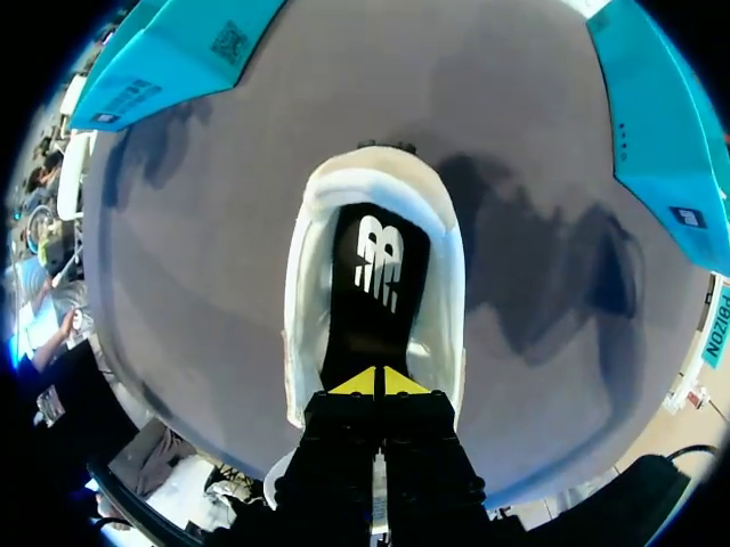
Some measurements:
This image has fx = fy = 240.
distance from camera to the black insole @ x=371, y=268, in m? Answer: It's about 0.135 m away.
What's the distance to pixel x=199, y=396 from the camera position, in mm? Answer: It's 256 mm away.
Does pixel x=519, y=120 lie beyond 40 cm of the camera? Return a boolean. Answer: False
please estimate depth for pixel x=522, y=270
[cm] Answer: It's roughly 18.1 cm from the lens.
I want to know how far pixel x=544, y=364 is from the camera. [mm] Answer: 202 mm from the camera.
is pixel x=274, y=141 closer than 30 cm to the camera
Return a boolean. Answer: True
